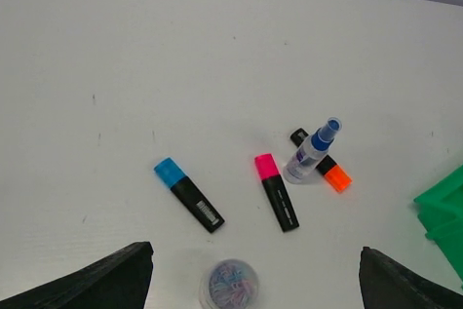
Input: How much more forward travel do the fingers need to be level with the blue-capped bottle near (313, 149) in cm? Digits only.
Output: 25
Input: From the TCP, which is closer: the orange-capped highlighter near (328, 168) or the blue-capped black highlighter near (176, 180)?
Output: blue-capped black highlighter
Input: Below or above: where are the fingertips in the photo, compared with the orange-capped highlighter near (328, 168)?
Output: below
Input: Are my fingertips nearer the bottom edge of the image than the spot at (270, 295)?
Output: no
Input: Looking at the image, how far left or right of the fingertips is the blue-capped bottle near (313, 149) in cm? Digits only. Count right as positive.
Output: 5
